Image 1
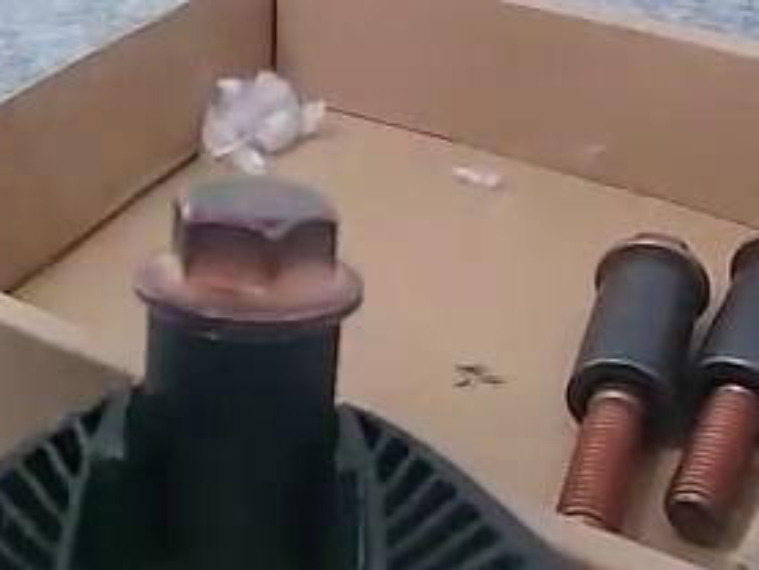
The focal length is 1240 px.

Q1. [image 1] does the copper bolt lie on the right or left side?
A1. right

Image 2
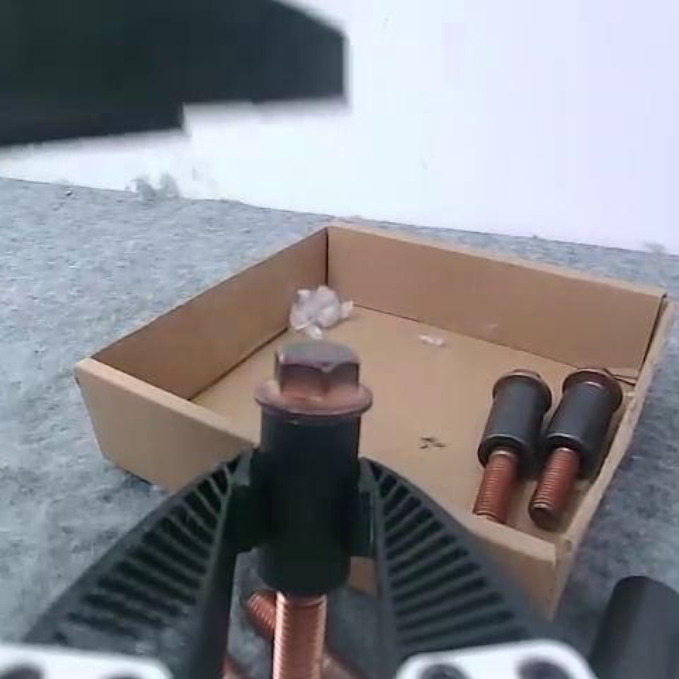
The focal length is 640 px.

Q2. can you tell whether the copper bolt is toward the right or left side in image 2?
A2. right

